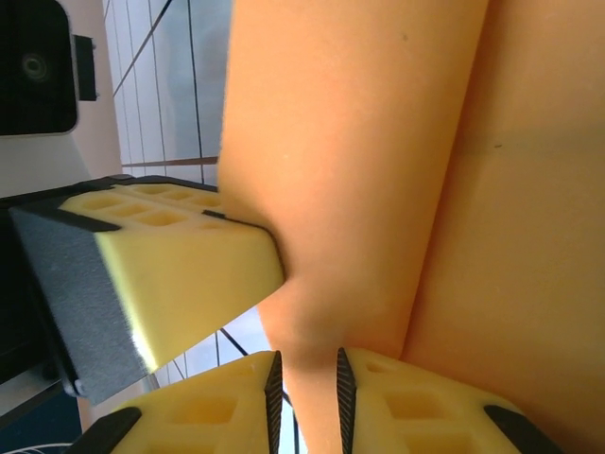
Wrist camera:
* **viewer distance to the surface at column 549, row 242:** 61 mm
* **additional distance the surface at column 185, row 362 beyond the surface at column 79, row 178:** 205 mm
* **the surface at column 398, row 285 camera distance:** 83 mm
* **farther target (the surface at column 395, row 169, the surface at column 52, row 363):** the surface at column 52, row 363
* **real distance the surface at column 398, row 285 to the surface at column 395, row 169:** 27 mm
